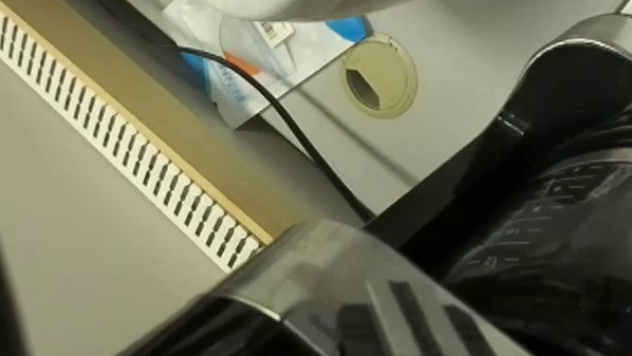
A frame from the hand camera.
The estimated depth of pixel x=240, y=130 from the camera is 75.0 centimeters.
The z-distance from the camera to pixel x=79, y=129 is 67.7 centimeters.
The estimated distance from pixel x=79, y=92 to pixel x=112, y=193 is 9.0 centimeters.
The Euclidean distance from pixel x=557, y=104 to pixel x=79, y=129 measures 44.5 centimeters.
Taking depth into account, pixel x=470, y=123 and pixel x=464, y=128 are 0.7 centimeters apart.
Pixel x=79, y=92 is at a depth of 65.7 centimeters.
